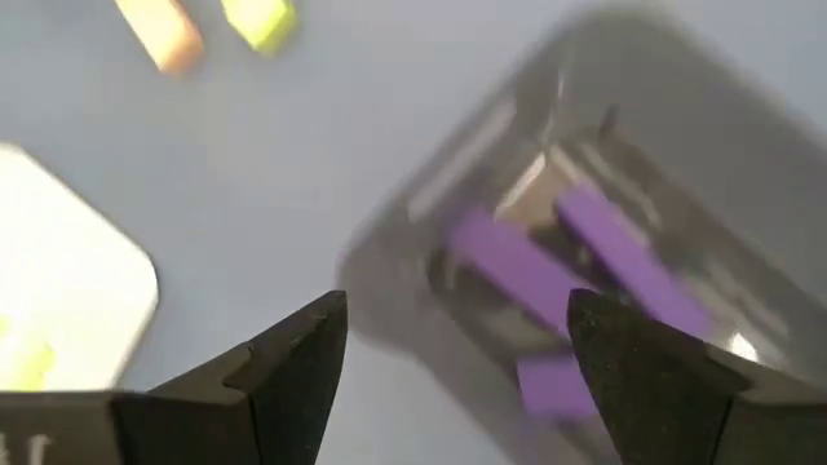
To center the gripper on the purple bar at column 587, row 211, go left or right? Reply in plain English.
It's right for the purple bar at column 587, row 211.
